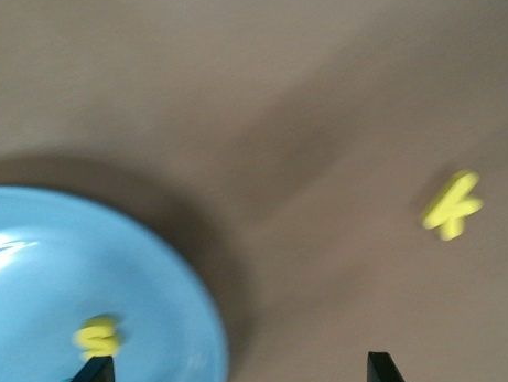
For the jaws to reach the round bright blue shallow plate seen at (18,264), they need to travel 12 cm to the left, 2 cm up and 6 cm forward.
